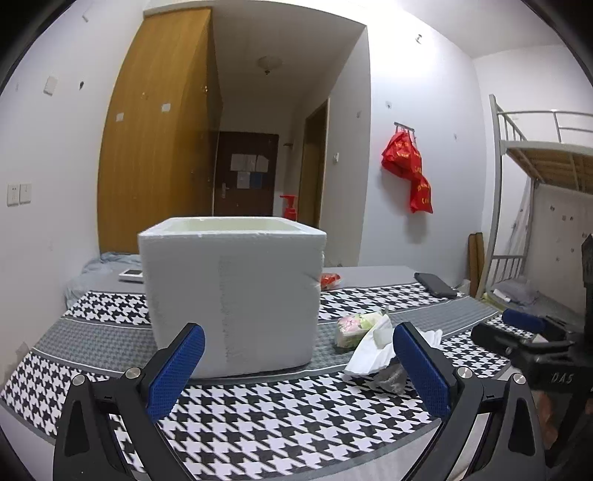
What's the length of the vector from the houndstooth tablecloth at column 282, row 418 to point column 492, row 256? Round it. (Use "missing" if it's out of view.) About 158cm, straight-line.
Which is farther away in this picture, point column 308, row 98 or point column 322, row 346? It's point column 308, row 98.
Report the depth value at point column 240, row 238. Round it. About 19cm from the camera.
